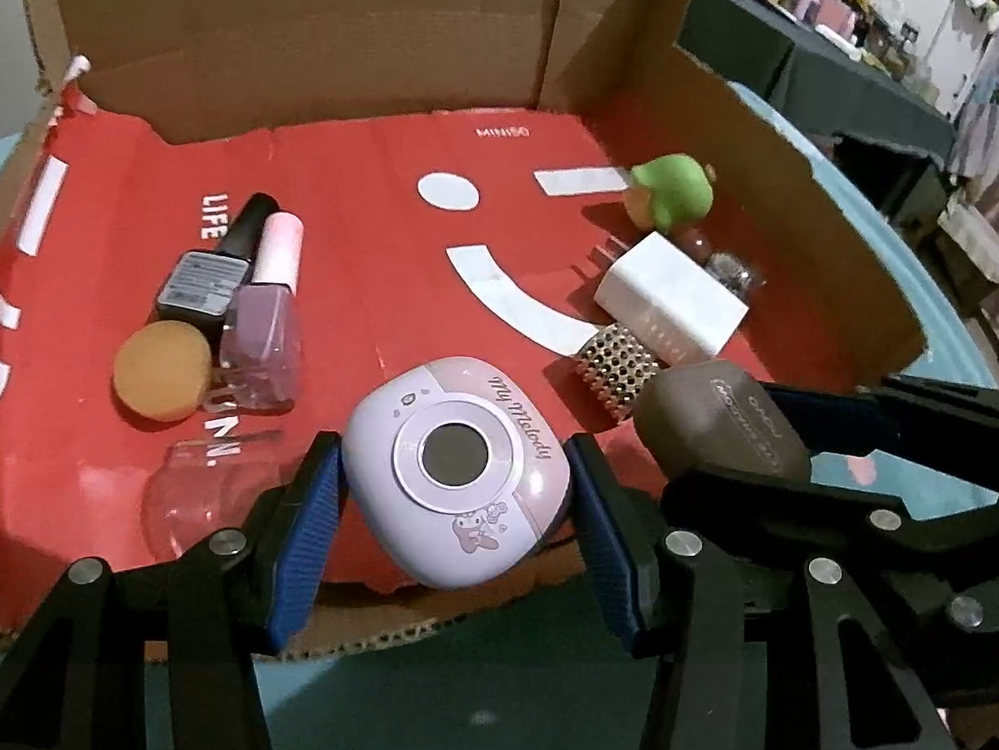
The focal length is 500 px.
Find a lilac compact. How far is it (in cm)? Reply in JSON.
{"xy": [457, 473], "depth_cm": 9.9}
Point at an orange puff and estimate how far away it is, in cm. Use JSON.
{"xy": [161, 371], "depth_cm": 15.0}
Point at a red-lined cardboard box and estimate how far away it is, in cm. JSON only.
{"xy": [841, 253], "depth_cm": 18.7}
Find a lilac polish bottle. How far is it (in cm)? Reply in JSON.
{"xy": [266, 330], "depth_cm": 15.1}
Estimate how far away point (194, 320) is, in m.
0.163
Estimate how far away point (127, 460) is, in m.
0.141
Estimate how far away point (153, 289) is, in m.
0.188
